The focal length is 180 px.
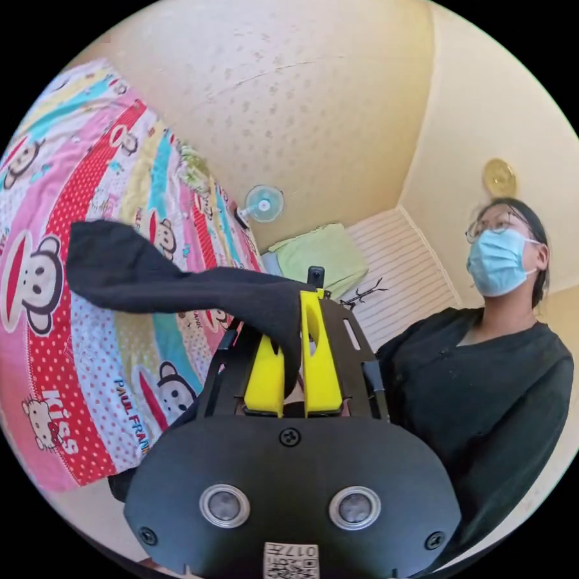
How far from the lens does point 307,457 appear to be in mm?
38

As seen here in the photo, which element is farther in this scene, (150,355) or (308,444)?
(150,355)

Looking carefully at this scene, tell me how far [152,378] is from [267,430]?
0.421 m

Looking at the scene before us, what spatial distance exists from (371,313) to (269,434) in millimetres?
2549

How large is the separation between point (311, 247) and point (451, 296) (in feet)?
7.470

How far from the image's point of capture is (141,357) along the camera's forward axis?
0.303 m

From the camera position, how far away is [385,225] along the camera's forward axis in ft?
8.181

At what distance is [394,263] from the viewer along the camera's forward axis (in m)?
2.362

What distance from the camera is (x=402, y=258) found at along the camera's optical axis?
2.350 metres

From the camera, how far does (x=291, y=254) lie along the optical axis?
2384 mm

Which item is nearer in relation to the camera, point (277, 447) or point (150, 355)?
point (277, 447)

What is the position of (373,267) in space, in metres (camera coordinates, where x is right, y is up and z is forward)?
(1.198, 0.332, 2.418)

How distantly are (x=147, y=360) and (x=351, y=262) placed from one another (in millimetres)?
2333

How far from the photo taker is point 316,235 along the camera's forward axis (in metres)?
2.405

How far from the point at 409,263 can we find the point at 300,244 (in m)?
1.642

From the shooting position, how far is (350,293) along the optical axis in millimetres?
2402

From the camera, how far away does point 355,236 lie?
255.5 cm

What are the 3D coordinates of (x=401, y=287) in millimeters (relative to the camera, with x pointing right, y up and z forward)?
(1601, 39, 2272)

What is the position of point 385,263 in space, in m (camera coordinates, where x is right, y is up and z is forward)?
(1.388, 0.384, 2.389)

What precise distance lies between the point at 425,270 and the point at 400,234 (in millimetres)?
673
